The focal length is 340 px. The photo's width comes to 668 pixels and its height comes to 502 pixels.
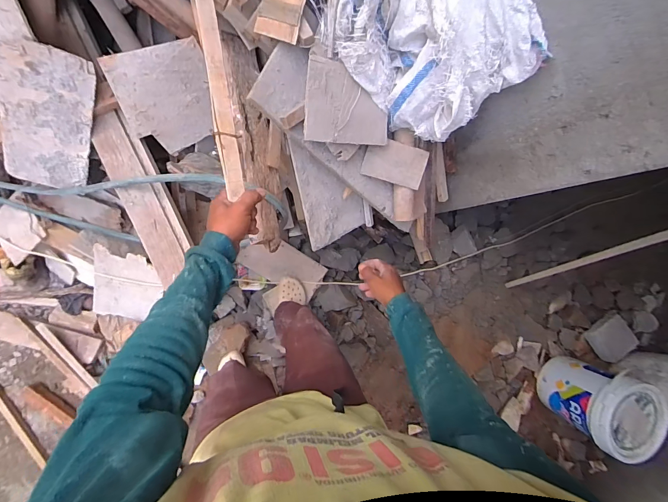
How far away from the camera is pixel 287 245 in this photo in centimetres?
135.0

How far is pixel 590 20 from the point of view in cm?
56.2

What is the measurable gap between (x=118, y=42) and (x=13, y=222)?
73.3cm

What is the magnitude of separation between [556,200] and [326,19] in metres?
1.217

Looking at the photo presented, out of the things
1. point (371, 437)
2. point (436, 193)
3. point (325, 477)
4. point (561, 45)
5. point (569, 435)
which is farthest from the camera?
point (569, 435)

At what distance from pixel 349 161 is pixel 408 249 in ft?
2.089

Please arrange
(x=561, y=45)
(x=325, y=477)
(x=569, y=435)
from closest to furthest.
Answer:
(x=325, y=477) → (x=561, y=45) → (x=569, y=435)

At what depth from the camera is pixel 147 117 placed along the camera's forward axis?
2.880 ft

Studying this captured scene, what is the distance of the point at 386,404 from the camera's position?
132.2 centimetres

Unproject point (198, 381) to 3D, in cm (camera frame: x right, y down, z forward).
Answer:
(-51.8, 49.5, 129.8)

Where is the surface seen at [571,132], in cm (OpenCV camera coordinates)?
(47.1, -23.6, 66.8)

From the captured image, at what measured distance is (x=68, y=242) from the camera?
115.5 cm

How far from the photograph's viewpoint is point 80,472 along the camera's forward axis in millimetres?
266

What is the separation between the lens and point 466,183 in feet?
3.384

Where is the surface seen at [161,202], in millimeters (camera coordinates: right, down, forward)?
(-476, -136, 923)

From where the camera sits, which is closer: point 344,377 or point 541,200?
point 344,377

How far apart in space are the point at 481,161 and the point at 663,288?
3.826 feet

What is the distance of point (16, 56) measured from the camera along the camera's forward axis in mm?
732

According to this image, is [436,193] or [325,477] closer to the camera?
[325,477]

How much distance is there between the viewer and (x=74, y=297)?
125.1 centimetres

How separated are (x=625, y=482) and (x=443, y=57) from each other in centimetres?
182.0

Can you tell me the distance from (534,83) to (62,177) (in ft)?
4.038

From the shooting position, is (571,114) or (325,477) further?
(571,114)
